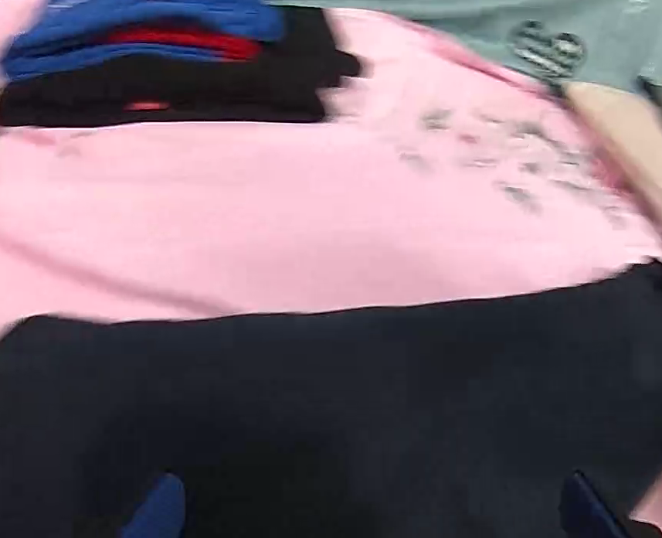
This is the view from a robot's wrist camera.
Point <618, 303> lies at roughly 11.8 inches from the camera.
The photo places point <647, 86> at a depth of 25.7 inches.
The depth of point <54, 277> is 8.3 inches.
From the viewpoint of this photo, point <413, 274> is 11.3 inches away.
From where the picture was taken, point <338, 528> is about 5.6 inches away.
